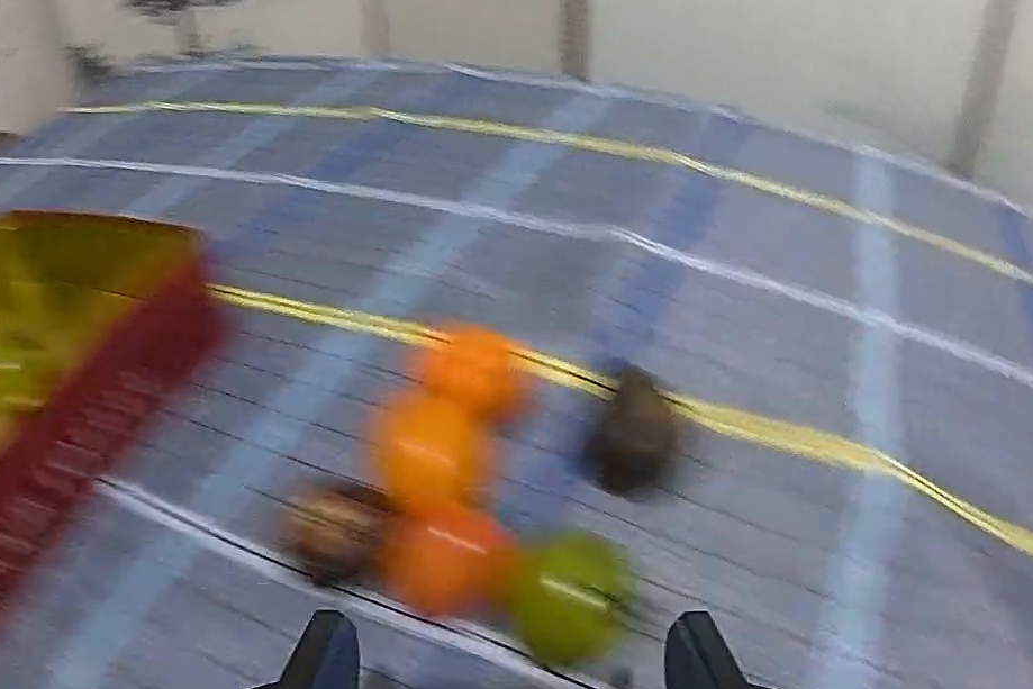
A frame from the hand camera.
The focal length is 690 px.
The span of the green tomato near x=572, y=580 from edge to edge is 3 centimetres.
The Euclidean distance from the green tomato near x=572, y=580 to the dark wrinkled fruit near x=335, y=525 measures 7 centimetres.
